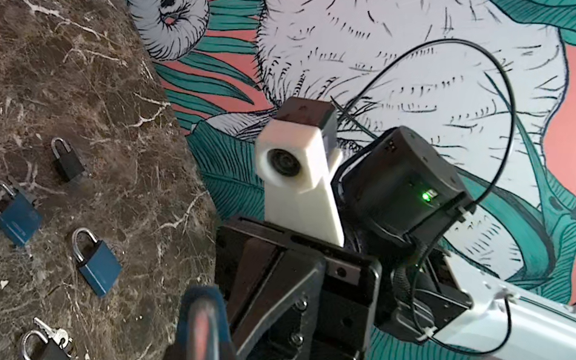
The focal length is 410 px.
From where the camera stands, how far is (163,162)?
0.659 meters

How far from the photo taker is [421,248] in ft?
1.090

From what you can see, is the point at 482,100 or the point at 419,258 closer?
the point at 419,258

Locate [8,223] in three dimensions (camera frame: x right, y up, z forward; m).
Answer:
(-0.257, -0.040, 0.337)

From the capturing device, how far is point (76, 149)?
470mm

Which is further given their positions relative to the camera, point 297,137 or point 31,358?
point 31,358

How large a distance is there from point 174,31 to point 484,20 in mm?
554

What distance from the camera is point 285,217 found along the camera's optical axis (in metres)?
0.276

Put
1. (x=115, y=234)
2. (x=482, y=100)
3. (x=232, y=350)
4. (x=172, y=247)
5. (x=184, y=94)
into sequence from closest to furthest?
(x=232, y=350), (x=115, y=234), (x=172, y=247), (x=482, y=100), (x=184, y=94)

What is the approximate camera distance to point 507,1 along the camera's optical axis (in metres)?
0.698

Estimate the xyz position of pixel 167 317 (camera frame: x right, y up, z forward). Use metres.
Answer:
(-0.161, -0.167, 0.534)

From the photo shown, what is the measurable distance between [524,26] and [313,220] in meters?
0.604

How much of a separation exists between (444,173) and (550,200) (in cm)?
52.2

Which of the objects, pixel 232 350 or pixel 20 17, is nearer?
pixel 232 350

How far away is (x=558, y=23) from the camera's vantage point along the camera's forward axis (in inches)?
27.29

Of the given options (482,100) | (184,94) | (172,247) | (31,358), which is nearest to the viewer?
(31,358)

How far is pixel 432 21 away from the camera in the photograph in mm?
723

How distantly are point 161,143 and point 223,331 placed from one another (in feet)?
2.028

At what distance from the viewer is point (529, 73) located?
2.340 ft

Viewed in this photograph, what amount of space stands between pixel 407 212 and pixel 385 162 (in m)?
0.035

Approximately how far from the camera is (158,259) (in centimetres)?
55.7

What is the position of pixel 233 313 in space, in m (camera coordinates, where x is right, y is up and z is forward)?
(-0.031, -0.064, 0.219)

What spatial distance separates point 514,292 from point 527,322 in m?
0.026
